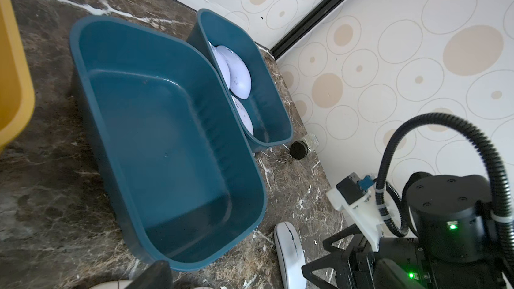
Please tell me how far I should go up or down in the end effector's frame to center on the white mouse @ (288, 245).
In the gripper's own frame, the vertical correction needed to align with the white mouse @ (288, 245) is 19.3 cm down.

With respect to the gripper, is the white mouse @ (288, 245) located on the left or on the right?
Compared with the jaws, the white mouse @ (288, 245) is off to the right.

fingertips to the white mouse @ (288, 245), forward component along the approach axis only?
The forward offset of the white mouse @ (288, 245) from the gripper's fingertips along the tool axis is 17.9 cm.

